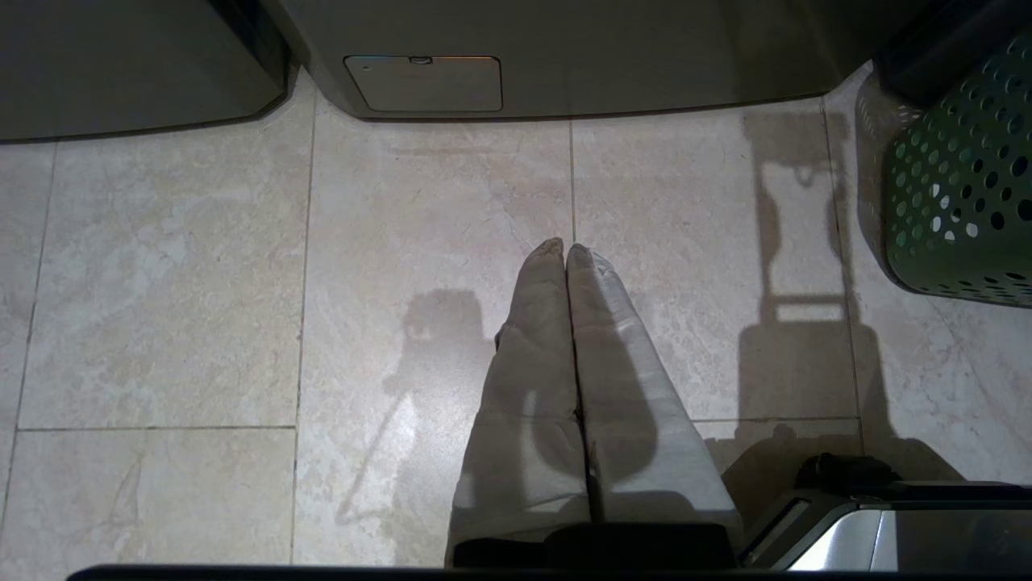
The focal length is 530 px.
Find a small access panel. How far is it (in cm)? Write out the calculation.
Position in the image: (422, 81)
Edges: (355, 83), (500, 85)
Size in the image = sqrt((500 - 355)^2 + (85 - 83)^2) = 145 px
True size ≈ 15.9 cm
Depth = focal length * true size / size in the image = 530 * 15.9 / 145 = 58.1 cm
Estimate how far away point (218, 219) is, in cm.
64.4
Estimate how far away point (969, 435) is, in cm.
61.3
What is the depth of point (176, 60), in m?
0.544
